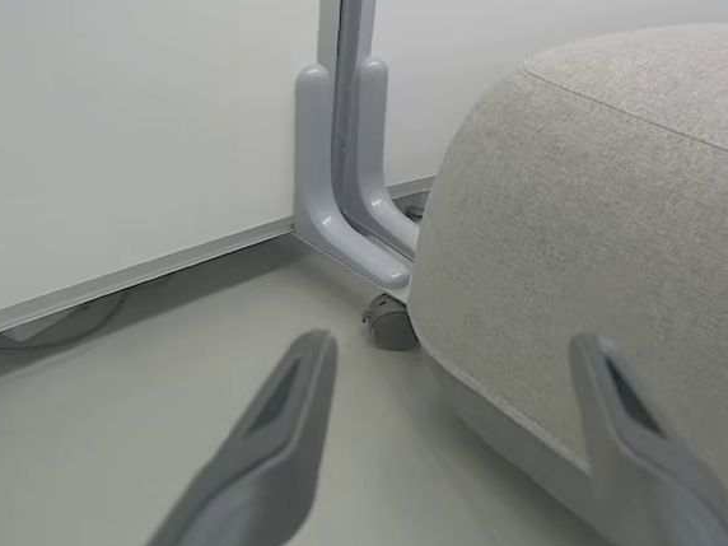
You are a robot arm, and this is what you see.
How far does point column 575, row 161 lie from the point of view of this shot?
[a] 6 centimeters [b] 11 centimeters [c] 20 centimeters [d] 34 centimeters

[d]

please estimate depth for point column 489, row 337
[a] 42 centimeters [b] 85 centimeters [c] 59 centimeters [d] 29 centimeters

[a]

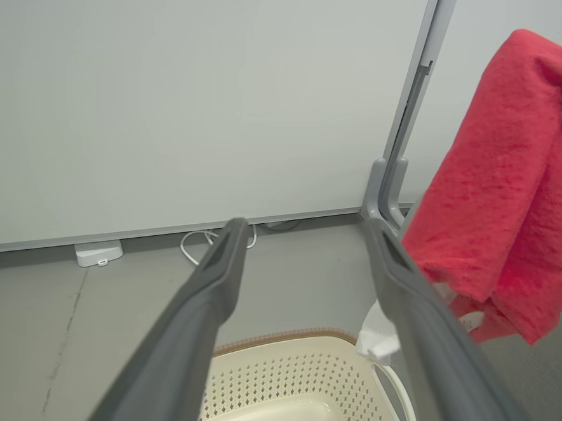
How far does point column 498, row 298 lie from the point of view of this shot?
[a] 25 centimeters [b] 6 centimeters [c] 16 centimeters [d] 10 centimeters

[c]

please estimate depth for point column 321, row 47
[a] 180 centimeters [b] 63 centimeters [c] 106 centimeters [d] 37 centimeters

[b]

